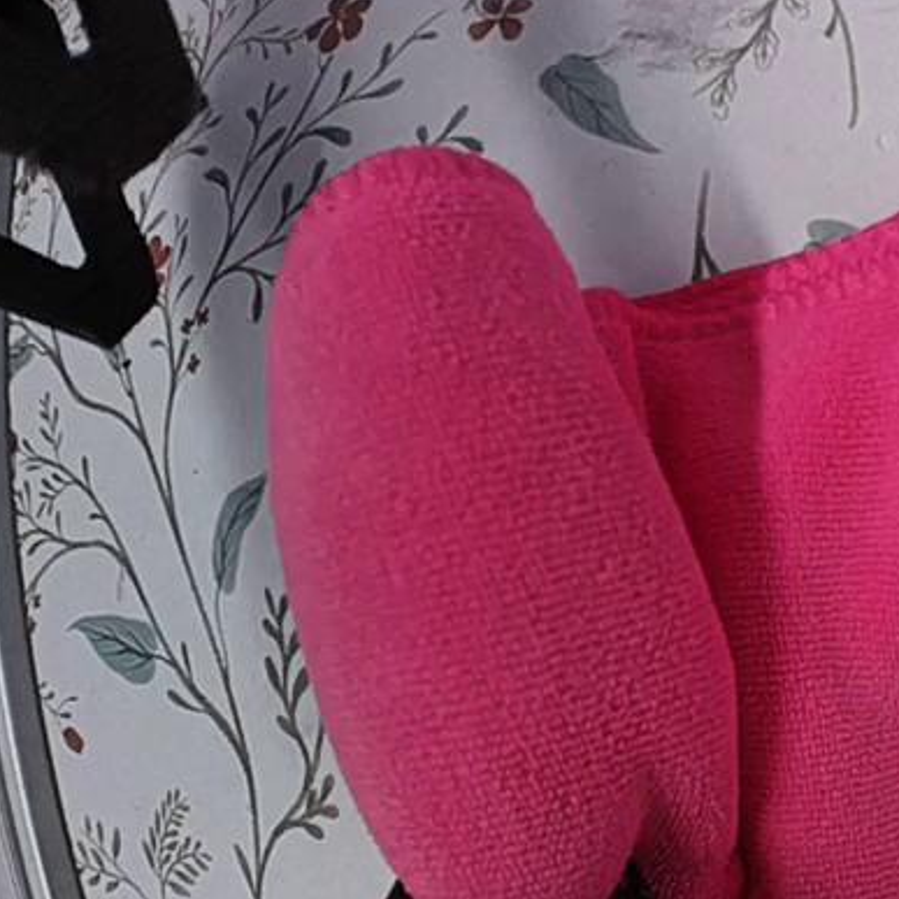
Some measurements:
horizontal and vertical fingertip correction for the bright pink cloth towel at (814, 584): 4cm right / 3cm up
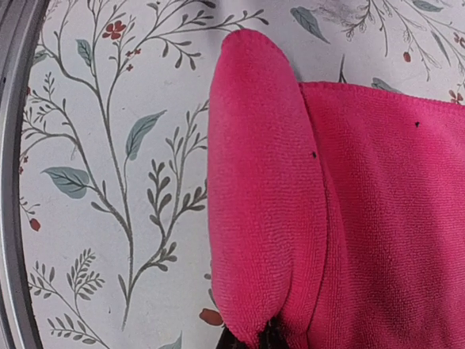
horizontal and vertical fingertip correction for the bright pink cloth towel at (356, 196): 4cm right / 4cm up
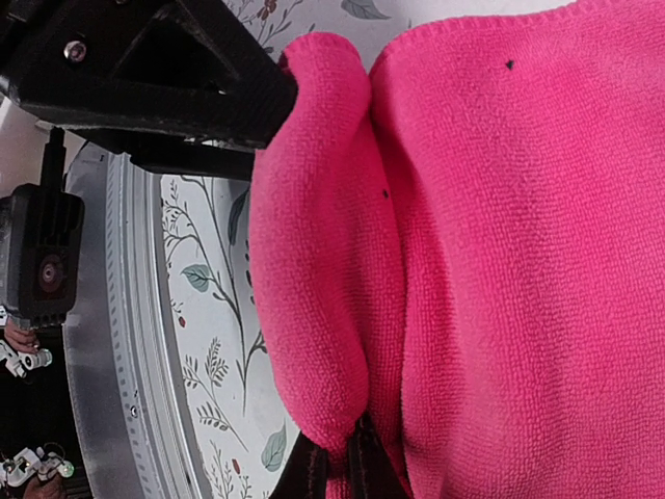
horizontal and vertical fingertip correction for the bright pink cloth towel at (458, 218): 3cm right / 6cm up
